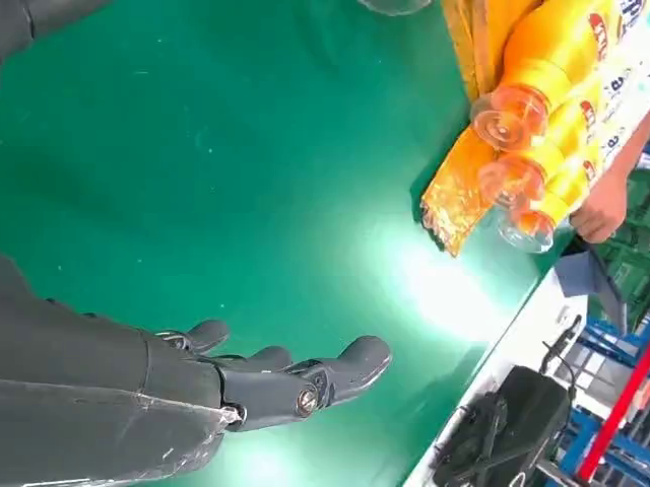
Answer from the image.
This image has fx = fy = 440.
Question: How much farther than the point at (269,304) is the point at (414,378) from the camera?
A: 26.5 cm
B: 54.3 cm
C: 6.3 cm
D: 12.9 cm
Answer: A

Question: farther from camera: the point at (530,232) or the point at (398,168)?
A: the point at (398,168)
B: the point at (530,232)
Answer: B

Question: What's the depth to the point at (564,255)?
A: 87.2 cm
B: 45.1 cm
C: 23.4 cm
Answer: A

